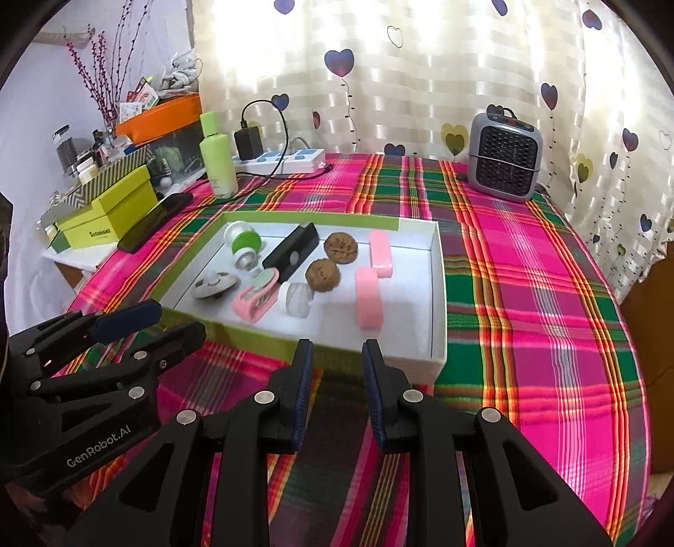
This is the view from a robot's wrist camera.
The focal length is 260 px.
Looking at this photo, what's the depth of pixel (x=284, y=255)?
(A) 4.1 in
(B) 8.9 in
B
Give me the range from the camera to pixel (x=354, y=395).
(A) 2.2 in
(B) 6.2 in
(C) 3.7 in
B
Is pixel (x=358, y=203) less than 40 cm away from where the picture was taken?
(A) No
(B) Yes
B
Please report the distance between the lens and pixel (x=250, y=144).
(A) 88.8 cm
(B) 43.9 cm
B
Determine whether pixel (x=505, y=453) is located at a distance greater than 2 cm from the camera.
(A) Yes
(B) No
A
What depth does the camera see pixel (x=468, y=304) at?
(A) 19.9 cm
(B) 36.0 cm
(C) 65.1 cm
A
